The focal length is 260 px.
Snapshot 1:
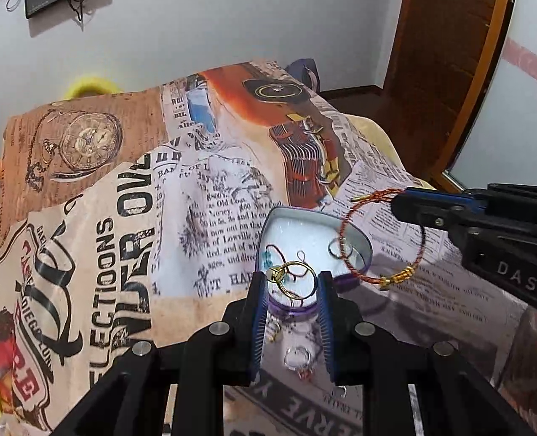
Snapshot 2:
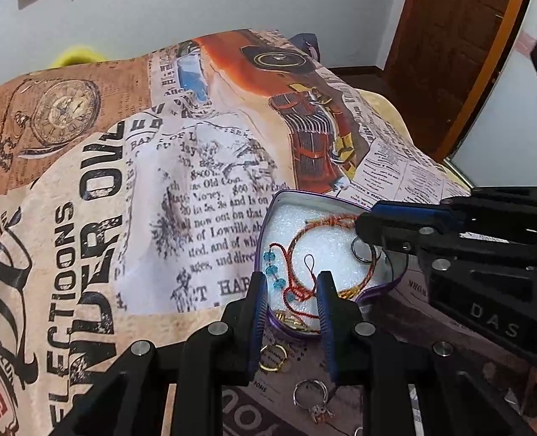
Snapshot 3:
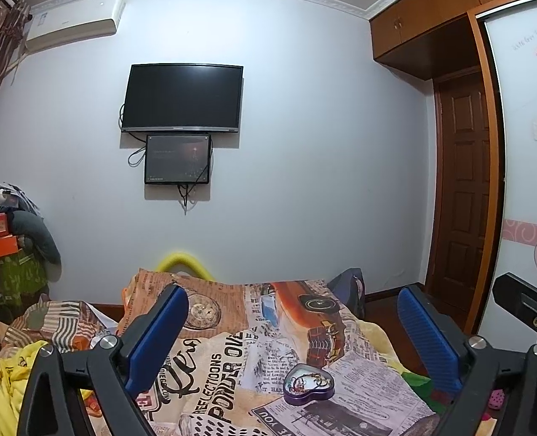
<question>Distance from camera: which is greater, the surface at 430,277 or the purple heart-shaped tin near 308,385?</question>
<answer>The surface at 430,277.</answer>
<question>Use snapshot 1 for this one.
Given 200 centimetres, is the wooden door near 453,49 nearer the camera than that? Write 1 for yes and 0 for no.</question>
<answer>1</answer>
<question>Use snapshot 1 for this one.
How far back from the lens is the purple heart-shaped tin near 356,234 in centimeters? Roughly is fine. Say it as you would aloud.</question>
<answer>Twenty-two centimetres.</answer>
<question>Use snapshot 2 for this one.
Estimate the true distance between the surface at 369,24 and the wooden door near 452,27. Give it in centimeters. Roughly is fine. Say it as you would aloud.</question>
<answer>Sixty-one centimetres.</answer>
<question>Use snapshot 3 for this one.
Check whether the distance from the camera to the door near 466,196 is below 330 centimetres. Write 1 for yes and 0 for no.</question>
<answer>1</answer>
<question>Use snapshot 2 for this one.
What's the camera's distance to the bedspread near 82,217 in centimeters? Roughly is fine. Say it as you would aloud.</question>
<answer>Seventeen centimetres.</answer>
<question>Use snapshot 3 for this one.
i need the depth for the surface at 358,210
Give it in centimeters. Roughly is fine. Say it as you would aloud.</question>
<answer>One hundred eighty-four centimetres.</answer>
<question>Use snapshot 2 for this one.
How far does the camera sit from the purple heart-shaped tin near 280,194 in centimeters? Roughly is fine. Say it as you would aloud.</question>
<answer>Eighteen centimetres.</answer>
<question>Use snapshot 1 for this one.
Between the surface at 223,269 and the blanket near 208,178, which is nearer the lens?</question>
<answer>The surface at 223,269.</answer>
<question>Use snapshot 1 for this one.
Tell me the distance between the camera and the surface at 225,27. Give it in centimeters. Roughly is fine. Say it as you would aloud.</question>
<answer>One hundred four centimetres.</answer>
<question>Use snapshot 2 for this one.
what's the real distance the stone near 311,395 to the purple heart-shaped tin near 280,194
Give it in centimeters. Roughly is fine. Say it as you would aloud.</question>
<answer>Thirteen centimetres.</answer>
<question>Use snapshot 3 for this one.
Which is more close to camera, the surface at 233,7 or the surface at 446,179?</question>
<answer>The surface at 233,7.</answer>
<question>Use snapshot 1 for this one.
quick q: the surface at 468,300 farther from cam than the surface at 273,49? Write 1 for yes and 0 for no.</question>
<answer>0</answer>
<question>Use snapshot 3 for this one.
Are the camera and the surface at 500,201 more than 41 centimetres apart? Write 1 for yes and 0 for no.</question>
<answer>1</answer>
